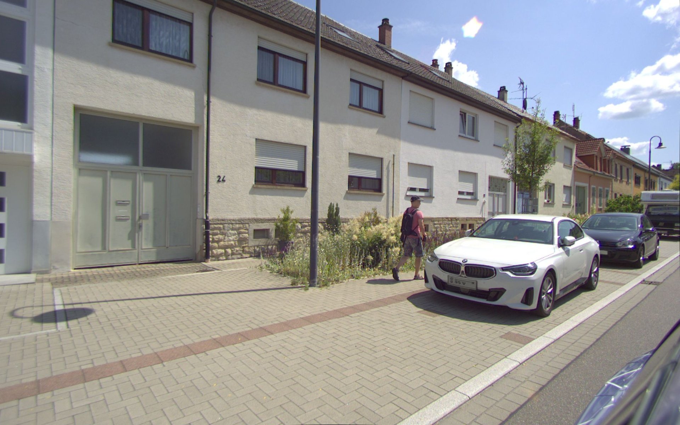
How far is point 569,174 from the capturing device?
26221 millimetres

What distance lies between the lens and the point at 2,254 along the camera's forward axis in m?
6.93

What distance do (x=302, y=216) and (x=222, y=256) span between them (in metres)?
2.80

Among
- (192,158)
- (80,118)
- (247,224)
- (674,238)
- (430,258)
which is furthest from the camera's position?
(674,238)

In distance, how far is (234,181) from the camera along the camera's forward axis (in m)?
9.80

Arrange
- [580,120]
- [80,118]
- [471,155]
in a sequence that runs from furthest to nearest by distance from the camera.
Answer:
[580,120] > [471,155] > [80,118]

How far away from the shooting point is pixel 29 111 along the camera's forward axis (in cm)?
701

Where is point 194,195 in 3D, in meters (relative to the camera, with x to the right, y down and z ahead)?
(-3.76, -0.33, 9.36)

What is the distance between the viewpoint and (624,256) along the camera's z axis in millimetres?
9412

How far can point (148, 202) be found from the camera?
343 inches

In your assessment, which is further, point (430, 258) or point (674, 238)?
point (674, 238)

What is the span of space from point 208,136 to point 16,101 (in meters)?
3.76

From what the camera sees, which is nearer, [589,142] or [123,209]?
[123,209]

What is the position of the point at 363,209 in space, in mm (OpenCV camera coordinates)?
(1014, 39, 12911)

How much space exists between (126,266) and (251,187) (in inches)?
144

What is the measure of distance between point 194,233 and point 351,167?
19.2 ft

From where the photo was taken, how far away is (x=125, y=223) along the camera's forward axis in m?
8.40

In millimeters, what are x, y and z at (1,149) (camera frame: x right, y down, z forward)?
(-5402, -915, 5692)

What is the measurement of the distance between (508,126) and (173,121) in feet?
59.5

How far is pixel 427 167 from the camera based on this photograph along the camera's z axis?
15.5m

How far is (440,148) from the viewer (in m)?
15.9

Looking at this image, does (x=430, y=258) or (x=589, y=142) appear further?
(x=589, y=142)

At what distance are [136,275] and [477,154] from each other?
16044mm
